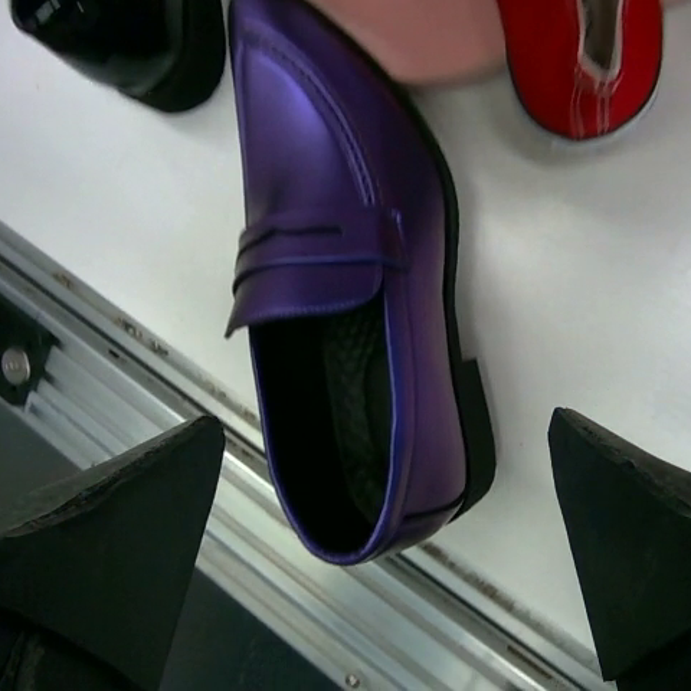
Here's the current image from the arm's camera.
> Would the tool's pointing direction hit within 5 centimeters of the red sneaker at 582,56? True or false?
false
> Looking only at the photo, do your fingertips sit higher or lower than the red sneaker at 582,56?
lower
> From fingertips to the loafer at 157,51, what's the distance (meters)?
0.291 meters
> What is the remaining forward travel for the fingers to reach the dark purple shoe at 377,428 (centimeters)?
7.9 centimeters
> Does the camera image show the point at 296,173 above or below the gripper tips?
above
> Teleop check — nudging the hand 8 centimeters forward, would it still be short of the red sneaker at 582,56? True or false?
true
